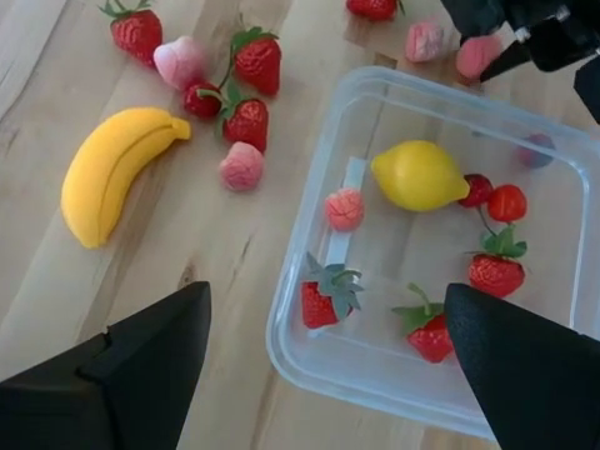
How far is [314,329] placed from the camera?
25.4 cm

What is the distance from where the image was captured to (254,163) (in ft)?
0.814

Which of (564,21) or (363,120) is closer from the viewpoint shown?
(564,21)

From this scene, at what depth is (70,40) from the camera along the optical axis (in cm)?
27.1

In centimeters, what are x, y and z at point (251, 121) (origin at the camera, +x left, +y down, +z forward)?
(3.0, -6.3, 24.7)

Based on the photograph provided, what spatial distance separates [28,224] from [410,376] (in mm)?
257

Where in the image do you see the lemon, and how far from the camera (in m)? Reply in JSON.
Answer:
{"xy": [420, 175], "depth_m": 0.240}

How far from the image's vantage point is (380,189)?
0.909ft

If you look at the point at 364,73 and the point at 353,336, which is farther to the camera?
the point at 364,73

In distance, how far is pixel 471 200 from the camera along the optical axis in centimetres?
26.4

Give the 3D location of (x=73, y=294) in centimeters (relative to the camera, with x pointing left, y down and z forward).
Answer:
(13.7, 4.2, 24.0)

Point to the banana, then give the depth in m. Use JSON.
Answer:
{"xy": [113, 174], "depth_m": 0.230}

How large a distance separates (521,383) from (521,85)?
295 millimetres

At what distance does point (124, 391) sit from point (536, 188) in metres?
0.309

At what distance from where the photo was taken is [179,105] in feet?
0.891

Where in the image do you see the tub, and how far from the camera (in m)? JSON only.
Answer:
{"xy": [591, 270], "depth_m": 0.286}

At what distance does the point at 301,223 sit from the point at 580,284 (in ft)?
0.658

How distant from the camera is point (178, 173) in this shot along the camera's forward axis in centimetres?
26.2

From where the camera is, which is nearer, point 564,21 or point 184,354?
point 184,354

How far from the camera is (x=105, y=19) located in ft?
0.907
